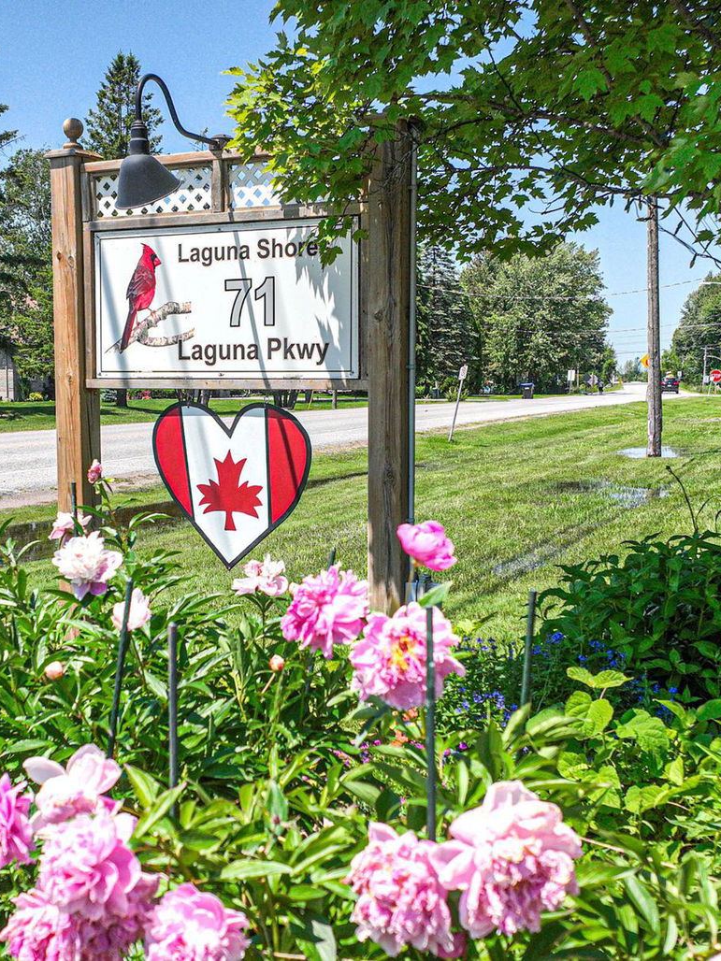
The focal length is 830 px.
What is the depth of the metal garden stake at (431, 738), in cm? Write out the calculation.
Endpoints: (431, 605), (431, 841)
True span ≈ 30.3 cm
Span in the image = 841 − 605 = 236 px
Depth = focal length × true span / span in the image = 830 × 30.3 / 236 = 106.6 cm
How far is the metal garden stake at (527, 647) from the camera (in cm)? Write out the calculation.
Endpoints: (533, 589), (524, 705)
True span ≈ 22.6 cm
Span in the image = √((533 − 524)² + (705 − 589)²) = 116 px
Depth = focal length × true span / span in the image = 830 × 22.6 / 116 = 161.7 cm
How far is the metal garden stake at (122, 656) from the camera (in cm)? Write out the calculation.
Endpoints: (131, 579), (109, 757)
True span ≈ 31.7 cm
Span in the image = √((131 − 109)² + (757 − 579)²) = 179 px
Depth = focal length × true span / span in the image = 830 × 31.7 / 179 = 147.0 cm
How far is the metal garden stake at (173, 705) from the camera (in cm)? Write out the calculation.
Endpoints: (172, 623), (172, 786)
True span ≈ 26.9 cm
Span in the image = 786 − 623 = 163 px
Depth = focal length × true span / span in the image = 830 × 26.9 / 163 = 137.0 cm
